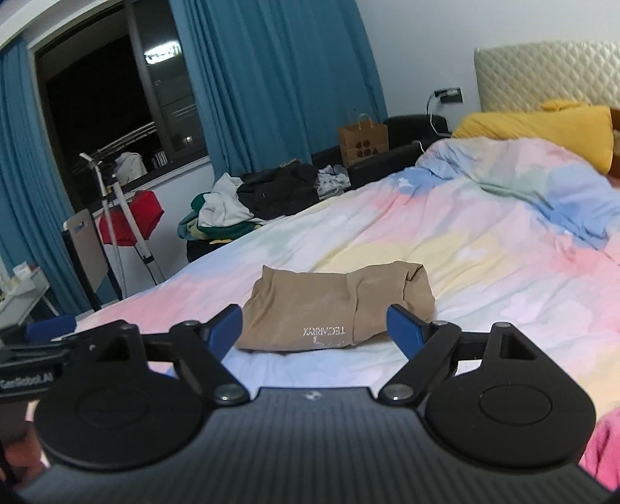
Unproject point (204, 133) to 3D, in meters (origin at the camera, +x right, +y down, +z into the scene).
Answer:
(-0.668, -0.665, 1.576)

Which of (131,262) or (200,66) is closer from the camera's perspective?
(200,66)

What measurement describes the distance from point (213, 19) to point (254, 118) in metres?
0.737

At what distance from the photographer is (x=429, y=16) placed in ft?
3.808

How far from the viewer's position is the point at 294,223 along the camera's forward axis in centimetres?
84.3

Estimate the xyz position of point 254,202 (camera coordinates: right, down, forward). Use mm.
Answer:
(-295, -198, 1387)

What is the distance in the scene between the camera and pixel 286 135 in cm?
179.1

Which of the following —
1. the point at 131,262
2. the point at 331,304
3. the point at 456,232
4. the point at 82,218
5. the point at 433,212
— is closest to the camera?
the point at 331,304

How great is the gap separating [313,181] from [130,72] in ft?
5.094

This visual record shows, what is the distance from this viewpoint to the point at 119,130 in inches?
64.20

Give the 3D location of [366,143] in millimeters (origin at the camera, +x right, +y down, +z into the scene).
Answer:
(328, -630, 1743)

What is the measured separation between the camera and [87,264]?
992mm

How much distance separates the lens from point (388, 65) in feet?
5.570

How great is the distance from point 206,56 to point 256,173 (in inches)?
32.69

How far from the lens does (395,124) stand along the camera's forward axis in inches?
68.38

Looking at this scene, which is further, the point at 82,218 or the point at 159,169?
the point at 159,169

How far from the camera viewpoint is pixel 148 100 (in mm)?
1531

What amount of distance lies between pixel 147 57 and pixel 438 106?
193.8 centimetres

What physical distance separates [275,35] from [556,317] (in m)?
1.971

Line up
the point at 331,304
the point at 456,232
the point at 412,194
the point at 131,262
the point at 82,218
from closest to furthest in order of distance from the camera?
the point at 331,304 < the point at 456,232 < the point at 412,194 < the point at 82,218 < the point at 131,262

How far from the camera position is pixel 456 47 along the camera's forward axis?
1144 millimetres

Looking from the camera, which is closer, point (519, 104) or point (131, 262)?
point (519, 104)

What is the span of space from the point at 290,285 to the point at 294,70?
165.8 centimetres
